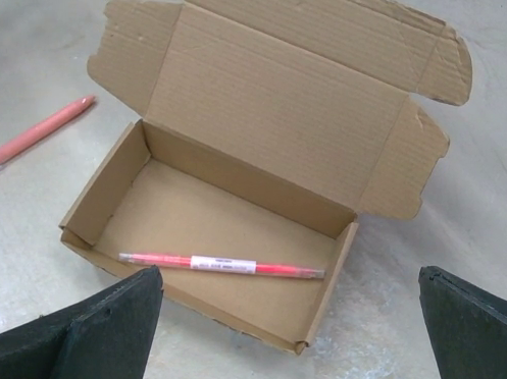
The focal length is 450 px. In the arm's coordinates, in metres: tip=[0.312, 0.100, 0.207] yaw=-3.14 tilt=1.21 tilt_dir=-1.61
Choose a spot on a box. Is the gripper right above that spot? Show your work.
Box: at (284, 141)
Going straight down, the gripper lands at: (264, 357)
Error right in the picture ≈ 0.008 m
Error up in the picture ≈ 0.136 m
Picture right, in the arm's axes = (cos(yaw), sin(yaw)) = (cos(-3.14), sin(-3.14)) = (-1.000, -0.002)
Picture up, in the arm's axes = (-sin(yaw), cos(yaw)) = (0.002, -1.000)
Move = error right * picture right + error up * picture up = 0.008 * (-1.000, -0.002) + 0.136 * (0.002, -1.000) = (-0.008, -0.136) m
New position = tip + move = (0.312, 0.100) + (-0.008, -0.136) = (0.304, -0.036) m
Length of the move = sqrt((-0.008)^2 + (-0.136)^2) = 0.136 m
Lined up (within 0.02 m)? 0.136 >= 0.02, so no
